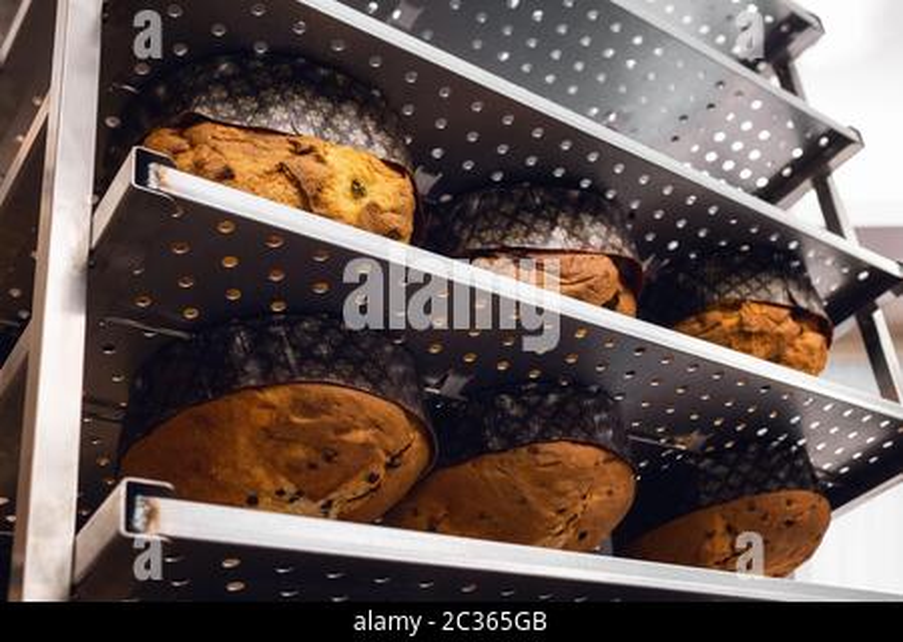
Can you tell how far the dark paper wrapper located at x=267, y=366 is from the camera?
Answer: 1.22 m
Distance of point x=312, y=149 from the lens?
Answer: 1.26 m
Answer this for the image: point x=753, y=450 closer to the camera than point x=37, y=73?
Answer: Nope
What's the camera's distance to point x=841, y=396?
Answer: 1.55 m
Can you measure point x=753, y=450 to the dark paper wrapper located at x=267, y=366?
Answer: 0.55 m
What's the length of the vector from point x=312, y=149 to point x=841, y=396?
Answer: 0.56 m
